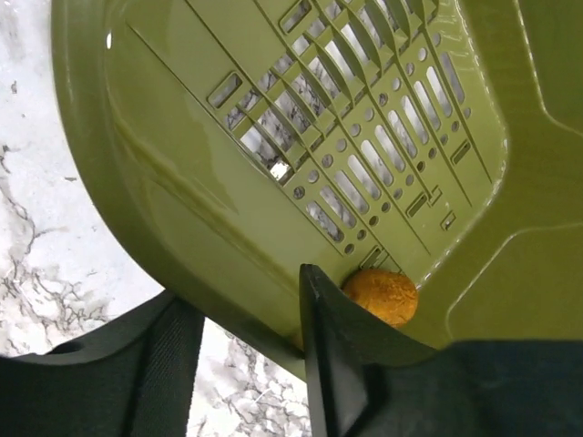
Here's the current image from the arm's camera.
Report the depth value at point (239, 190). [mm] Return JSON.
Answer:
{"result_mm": 258}
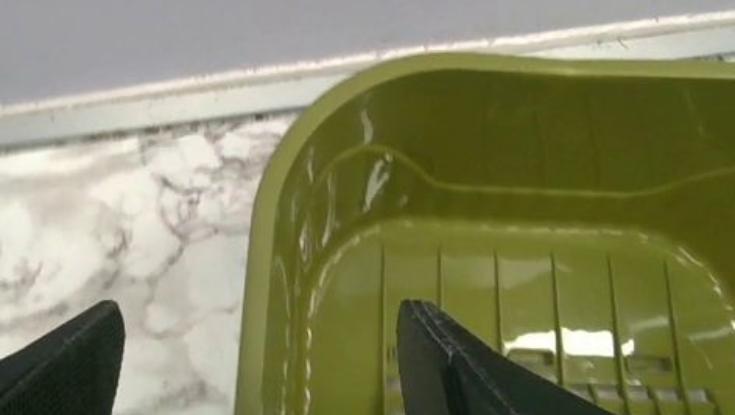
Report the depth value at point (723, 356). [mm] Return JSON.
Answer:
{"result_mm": 381}
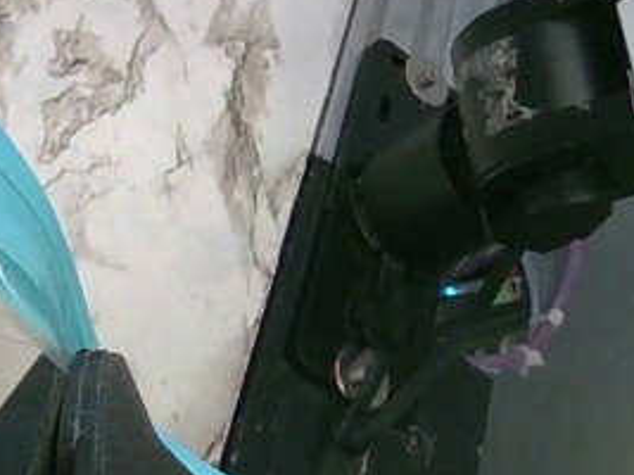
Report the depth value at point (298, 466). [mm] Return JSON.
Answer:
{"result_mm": 424}
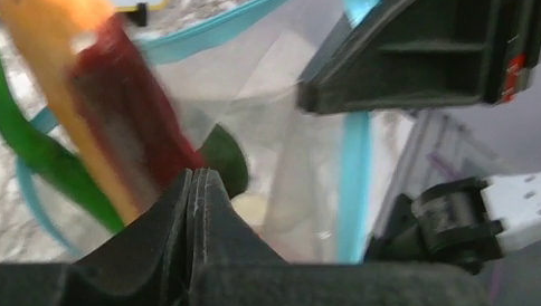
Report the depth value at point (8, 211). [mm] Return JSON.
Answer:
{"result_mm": 432}
